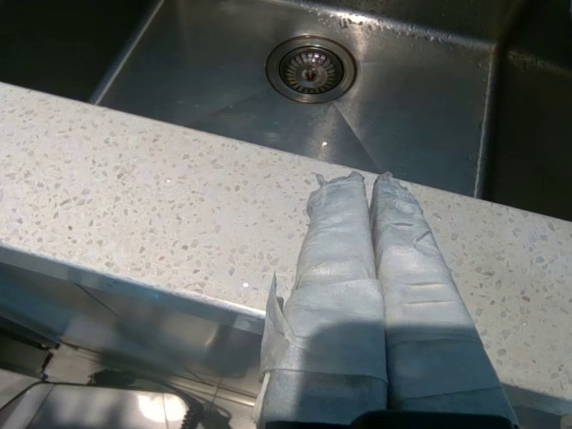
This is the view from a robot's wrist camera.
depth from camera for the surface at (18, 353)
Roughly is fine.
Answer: 97 cm
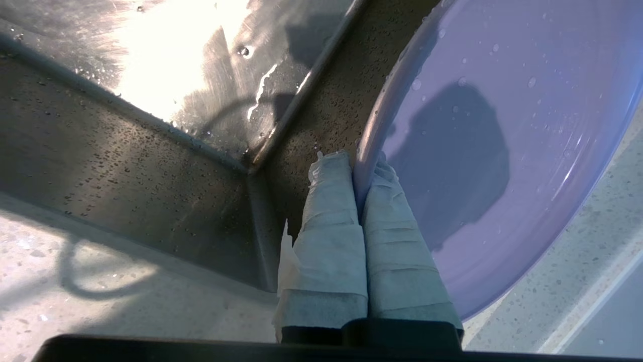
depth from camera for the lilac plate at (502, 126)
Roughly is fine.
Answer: 18 cm
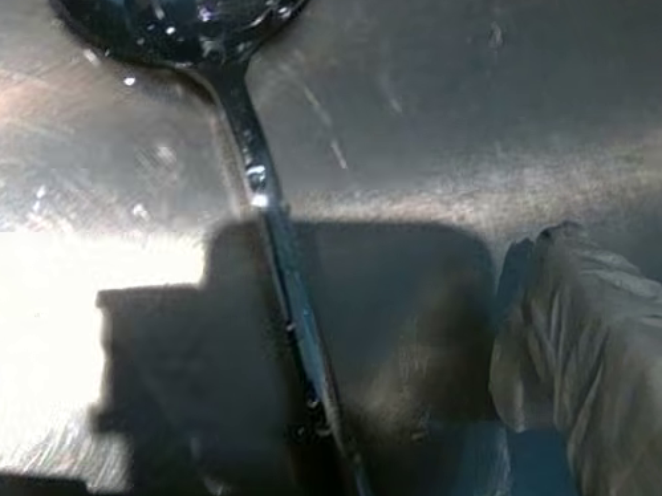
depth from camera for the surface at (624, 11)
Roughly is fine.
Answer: 17 cm
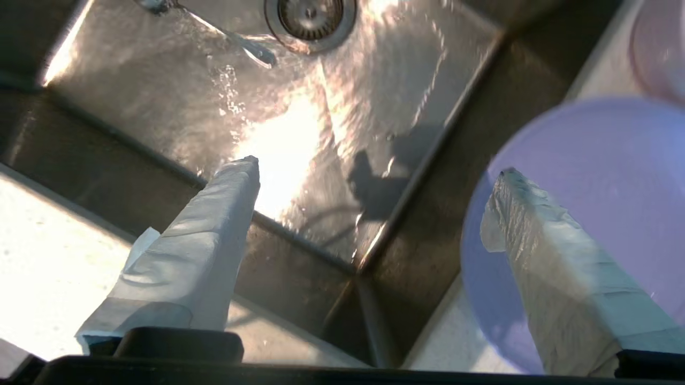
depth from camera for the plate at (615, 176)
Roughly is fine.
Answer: 25 cm
